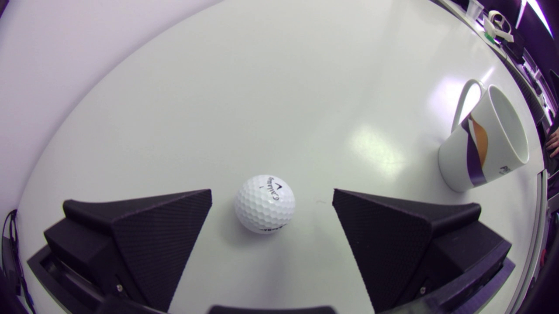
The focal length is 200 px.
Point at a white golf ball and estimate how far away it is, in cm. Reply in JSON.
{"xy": [264, 204], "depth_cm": 12.1}
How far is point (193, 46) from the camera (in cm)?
27.3
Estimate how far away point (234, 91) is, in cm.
21.9
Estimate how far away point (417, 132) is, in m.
0.180
